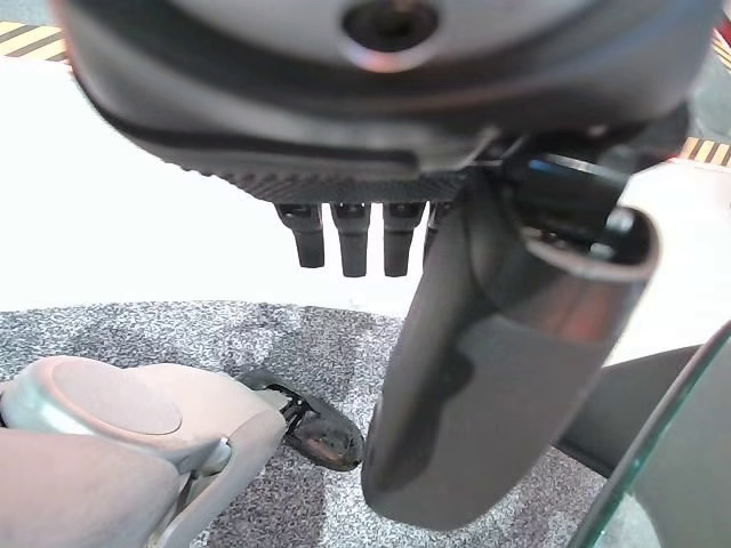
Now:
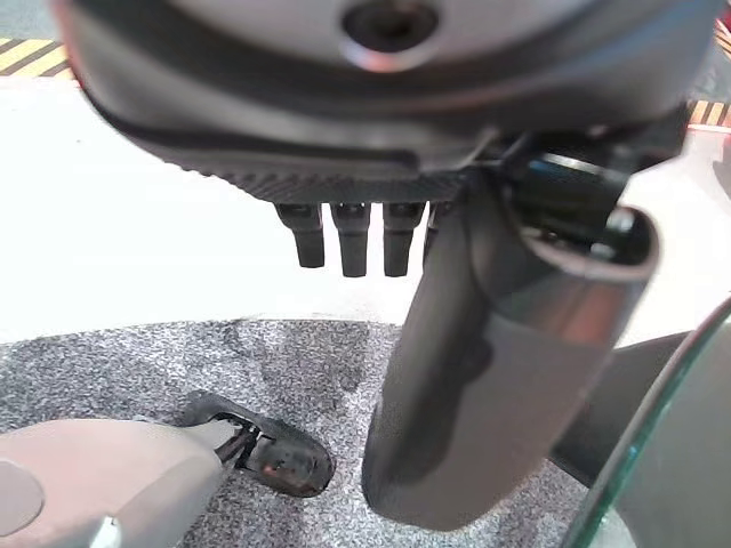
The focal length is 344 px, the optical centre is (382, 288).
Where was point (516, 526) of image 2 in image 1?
[530, 521]
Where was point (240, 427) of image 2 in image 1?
[290, 399]
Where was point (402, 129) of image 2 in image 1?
on the gripper
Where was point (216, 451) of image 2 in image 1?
[280, 411]
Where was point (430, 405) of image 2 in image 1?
on the gripper
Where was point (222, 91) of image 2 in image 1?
on the gripper
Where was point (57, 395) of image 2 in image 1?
[126, 355]
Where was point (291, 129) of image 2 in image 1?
on the gripper
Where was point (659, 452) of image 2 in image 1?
[690, 414]
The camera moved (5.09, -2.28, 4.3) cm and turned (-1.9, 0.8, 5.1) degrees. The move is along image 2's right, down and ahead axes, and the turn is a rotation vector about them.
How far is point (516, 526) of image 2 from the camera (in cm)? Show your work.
Same point in image 1: (530, 521)
Lens distortion: small
With the camera's turn undone = (530, 521) rotated by (1.9, -0.8, -5.1) degrees = (540, 490)
Disparity in y = 490 - 526 = -36 px
Pixels from centre = 490 - 288 = 202 px
Depth = (focal length · move down - pixels from centre · move ahead) / disparity = (344 · (-2.28) - 202 · 4.3) / (-36) = (-784.32 - 868.6) / (-36) = -1652.92 / (-36) = 45.9 cm
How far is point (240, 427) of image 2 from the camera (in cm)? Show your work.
Same point in image 1: (290, 399)
Lens distortion: small
With the camera's turn undone = (290, 399) rotated by (1.9, -0.8, -5.1) degrees = (296, 395)
Disparity in x = 296 - 240 = 56 px
Pixels from centre = 296 - 382 = -86 px
Depth = (focal length · move right - pixels from centre · move ahead) / disparity = (344 · 5.09 - (-86) · 4.3) / 56 = (1750.96 - (-369.8)) / 56 = 2120.76 / 56 = 37.9 cm
